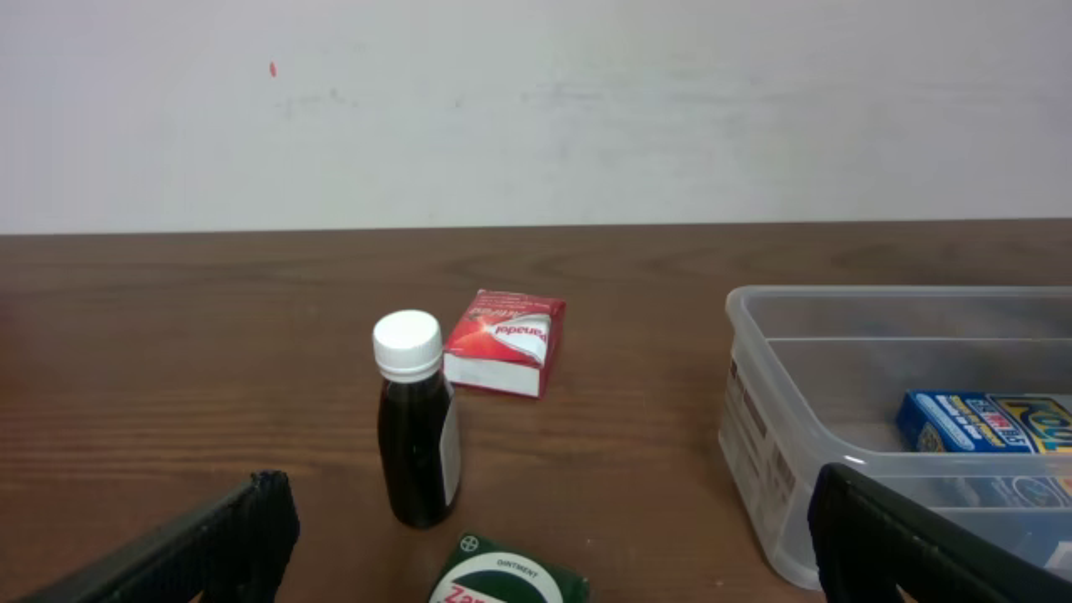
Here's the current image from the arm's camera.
> Assuming the axes x right, y up, z backward, what is the location of the bottle in centimetres relative to the camera?
(-5.6, -5.2, -25.0)
